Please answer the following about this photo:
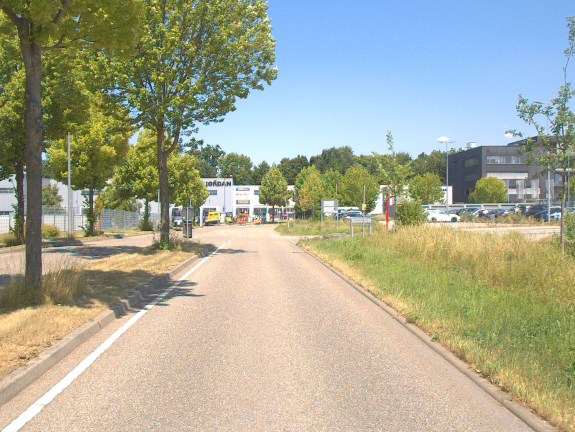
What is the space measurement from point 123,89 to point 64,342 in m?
14.7

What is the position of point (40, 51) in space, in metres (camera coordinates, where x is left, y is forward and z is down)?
(3.47, 8.82, -2.19)

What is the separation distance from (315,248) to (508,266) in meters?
14.8

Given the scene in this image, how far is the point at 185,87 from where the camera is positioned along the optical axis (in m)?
19.8

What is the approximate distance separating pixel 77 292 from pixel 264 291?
408 centimetres

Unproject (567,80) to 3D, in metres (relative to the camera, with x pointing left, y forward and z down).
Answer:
(-5.53, 12.61, -2.56)

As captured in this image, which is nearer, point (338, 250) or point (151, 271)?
point (151, 271)

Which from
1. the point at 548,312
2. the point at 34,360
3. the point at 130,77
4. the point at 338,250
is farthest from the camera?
the point at 338,250

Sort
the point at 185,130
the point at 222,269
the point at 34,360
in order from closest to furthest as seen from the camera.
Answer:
1. the point at 34,360
2. the point at 222,269
3. the point at 185,130

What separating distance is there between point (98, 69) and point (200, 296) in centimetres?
910

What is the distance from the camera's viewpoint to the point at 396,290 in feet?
36.9

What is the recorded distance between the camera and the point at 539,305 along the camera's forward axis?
9.09 metres

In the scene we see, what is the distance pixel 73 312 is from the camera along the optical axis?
8317 millimetres

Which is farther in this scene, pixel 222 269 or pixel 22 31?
pixel 222 269

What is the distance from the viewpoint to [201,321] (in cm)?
887

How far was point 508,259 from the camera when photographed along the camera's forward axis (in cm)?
1284

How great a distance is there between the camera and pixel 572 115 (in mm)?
12517

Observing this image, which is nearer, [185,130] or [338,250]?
[185,130]

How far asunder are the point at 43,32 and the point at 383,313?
624 cm

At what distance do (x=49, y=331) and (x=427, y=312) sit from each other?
478 cm

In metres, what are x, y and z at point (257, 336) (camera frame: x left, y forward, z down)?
(0.36, 7.68, 1.39)

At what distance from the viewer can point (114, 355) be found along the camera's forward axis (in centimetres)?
671

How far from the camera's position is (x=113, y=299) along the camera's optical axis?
9.51m
